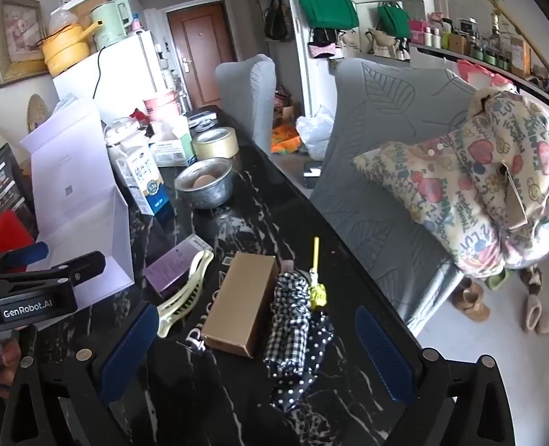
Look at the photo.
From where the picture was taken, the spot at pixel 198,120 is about 29.1 in away.
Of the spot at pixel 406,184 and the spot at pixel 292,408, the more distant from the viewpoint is the spot at pixel 406,184.
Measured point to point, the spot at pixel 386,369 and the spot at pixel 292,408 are 5.5 in apart.
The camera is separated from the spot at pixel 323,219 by 13.2 in.
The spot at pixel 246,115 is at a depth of 26.1 in.
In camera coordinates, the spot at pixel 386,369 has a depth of 2.8 in.
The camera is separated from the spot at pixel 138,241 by 13.6 in.
